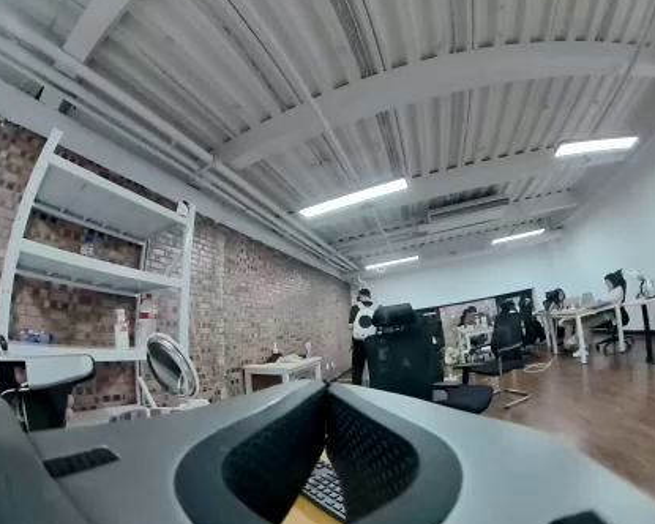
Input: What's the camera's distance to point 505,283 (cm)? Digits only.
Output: 421.5
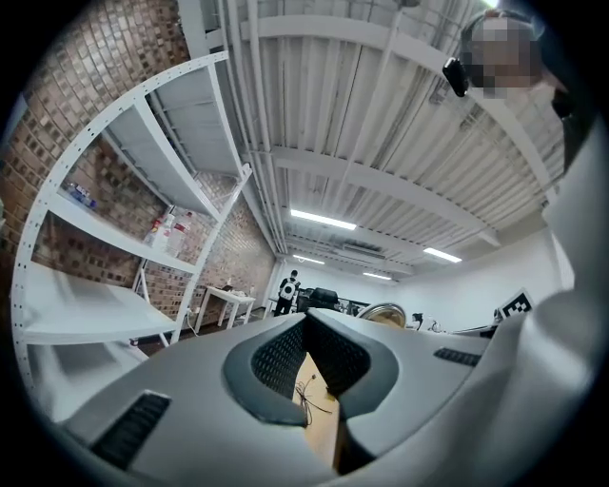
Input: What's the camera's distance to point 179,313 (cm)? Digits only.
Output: 71.2
